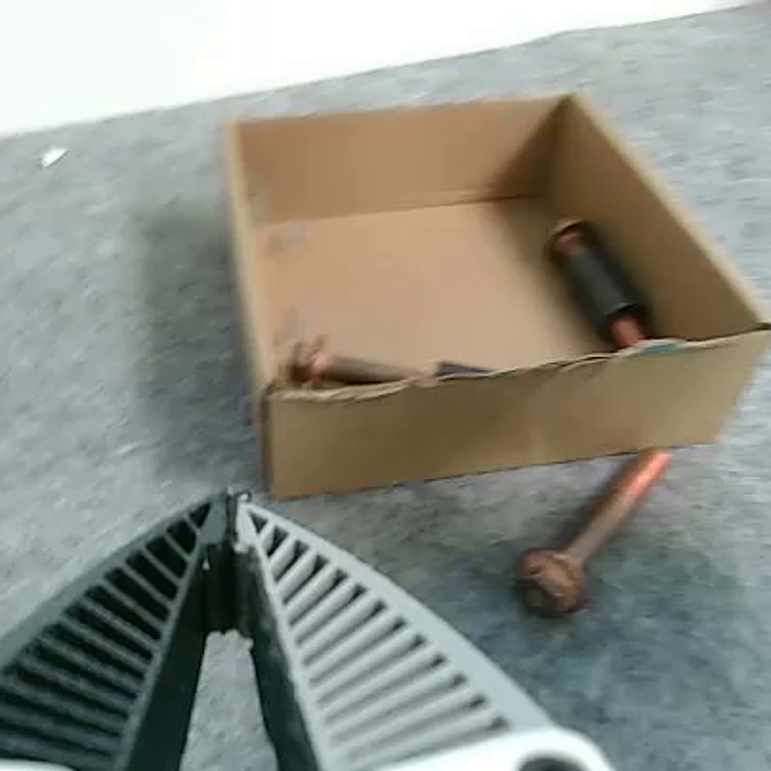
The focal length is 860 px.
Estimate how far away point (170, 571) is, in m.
0.12
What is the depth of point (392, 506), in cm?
27.1
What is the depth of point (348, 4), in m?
0.47
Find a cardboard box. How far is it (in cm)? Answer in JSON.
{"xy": [390, 228], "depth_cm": 37.6}
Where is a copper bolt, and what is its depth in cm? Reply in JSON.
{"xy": [550, 581], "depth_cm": 23.4}
